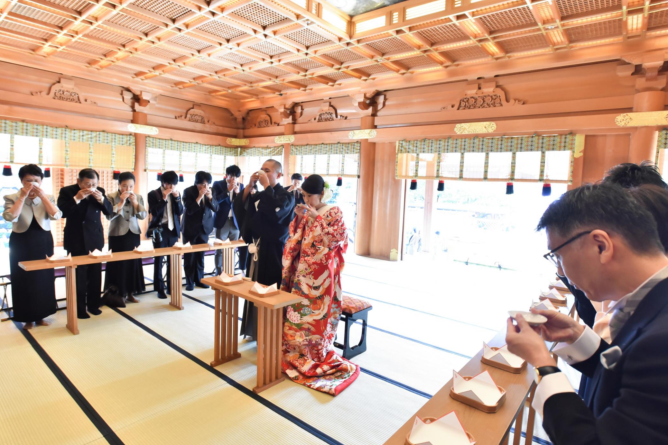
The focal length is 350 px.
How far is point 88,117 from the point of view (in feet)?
23.5

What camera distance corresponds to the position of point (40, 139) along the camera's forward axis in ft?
22.1

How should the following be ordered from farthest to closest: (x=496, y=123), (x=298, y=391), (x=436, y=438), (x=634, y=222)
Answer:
(x=496, y=123) > (x=298, y=391) > (x=436, y=438) > (x=634, y=222)

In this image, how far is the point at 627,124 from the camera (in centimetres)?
486

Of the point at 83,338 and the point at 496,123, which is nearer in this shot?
the point at 83,338

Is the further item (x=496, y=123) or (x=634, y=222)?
(x=496, y=123)

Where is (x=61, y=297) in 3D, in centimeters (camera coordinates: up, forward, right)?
(-99, 463, -359)

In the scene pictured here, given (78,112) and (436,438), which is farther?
(78,112)

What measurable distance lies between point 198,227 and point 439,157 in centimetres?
449

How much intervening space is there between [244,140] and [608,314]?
9692mm

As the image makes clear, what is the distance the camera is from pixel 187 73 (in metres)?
6.96

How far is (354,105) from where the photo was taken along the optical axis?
7791 millimetres

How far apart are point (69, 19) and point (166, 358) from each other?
463cm

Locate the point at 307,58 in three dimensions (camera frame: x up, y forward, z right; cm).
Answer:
(276, 582, -44)

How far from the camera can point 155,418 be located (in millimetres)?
2356

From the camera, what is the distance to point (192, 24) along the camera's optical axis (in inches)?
184

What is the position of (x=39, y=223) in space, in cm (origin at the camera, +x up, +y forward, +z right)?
(-1, 361, -304)

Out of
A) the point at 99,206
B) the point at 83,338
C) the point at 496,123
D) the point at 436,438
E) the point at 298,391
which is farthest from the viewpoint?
the point at 496,123

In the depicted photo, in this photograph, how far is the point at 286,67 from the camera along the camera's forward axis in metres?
6.34

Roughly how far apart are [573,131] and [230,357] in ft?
18.9

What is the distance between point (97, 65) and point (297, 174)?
4374 millimetres

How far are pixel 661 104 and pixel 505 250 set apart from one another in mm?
3379

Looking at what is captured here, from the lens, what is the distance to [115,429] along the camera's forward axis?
2.24 m
